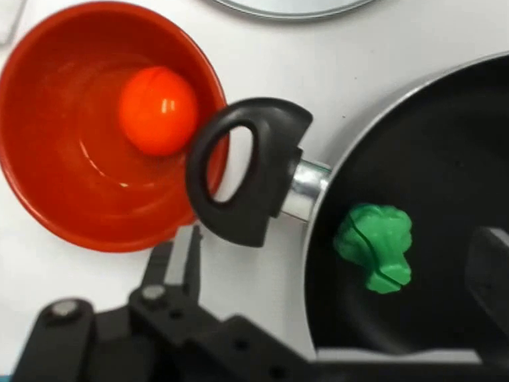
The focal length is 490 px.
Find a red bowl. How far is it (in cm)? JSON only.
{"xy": [59, 147], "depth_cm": 37.0}
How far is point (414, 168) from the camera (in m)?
0.345
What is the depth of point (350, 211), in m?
0.336
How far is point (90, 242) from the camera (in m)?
0.331
